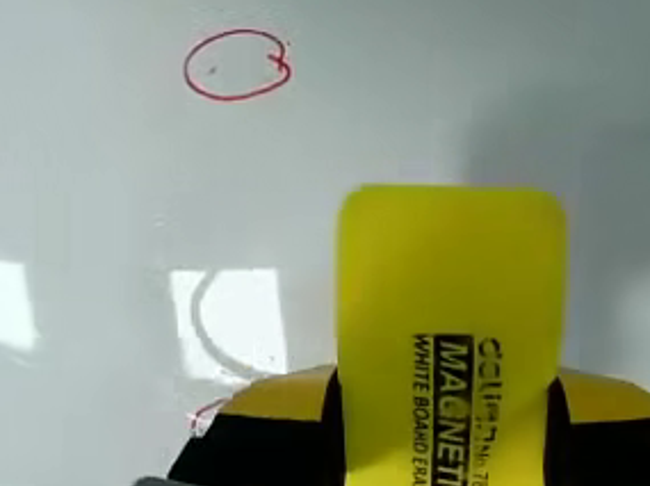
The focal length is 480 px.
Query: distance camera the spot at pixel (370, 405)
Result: ~93 millimeters
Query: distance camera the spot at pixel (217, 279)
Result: ~196 millimeters
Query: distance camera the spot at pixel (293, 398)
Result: ~90 millimeters
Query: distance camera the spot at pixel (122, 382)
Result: ~218 millimeters
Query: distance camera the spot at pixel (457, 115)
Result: ~164 millimeters
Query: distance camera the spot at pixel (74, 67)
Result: ~207 millimeters
